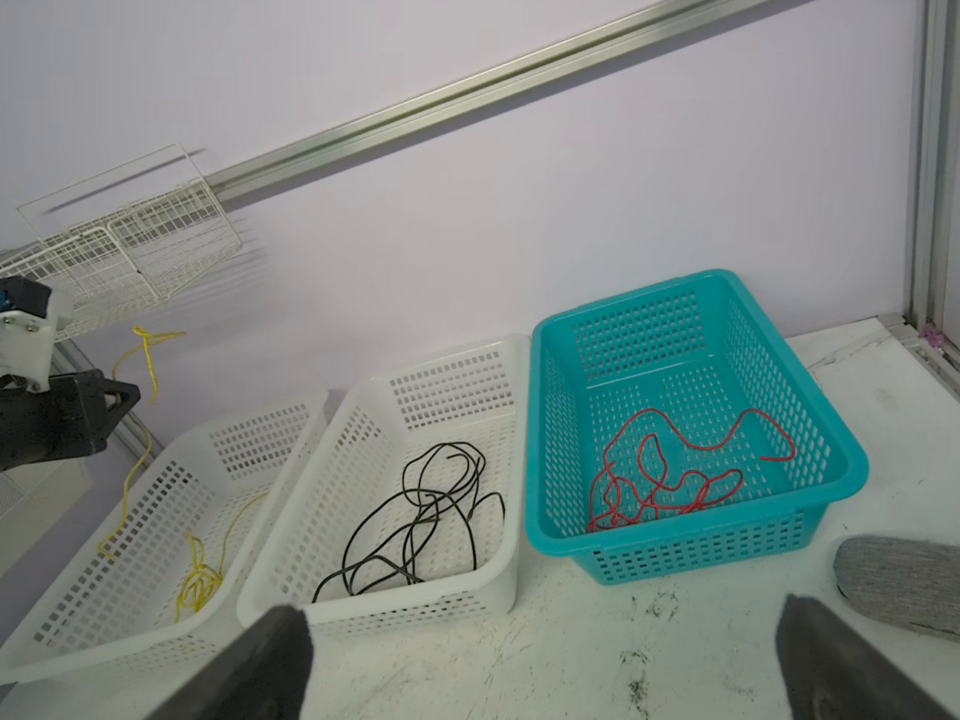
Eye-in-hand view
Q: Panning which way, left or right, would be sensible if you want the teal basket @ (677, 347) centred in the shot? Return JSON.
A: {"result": "right"}
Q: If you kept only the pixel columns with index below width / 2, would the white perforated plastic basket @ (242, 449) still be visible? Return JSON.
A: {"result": "yes"}
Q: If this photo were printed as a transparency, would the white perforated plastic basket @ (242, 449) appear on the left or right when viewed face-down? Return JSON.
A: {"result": "right"}
